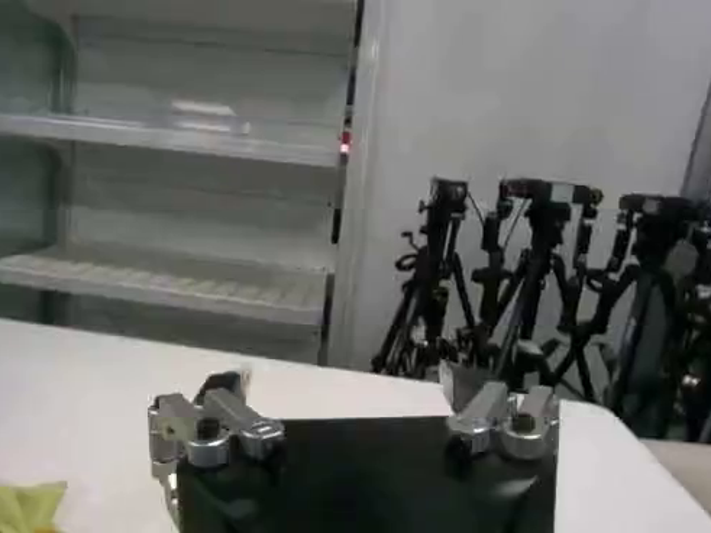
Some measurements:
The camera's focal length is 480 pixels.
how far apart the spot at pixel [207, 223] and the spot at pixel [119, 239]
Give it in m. 0.297 meters
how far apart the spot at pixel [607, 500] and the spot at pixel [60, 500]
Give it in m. 0.467 meters
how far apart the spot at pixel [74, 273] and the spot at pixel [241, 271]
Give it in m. 0.423 meters
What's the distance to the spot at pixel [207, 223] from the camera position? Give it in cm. 146.6 centimeters
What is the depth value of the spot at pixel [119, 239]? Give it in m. 1.491 meters
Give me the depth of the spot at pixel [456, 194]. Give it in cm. 107.0 centimeters
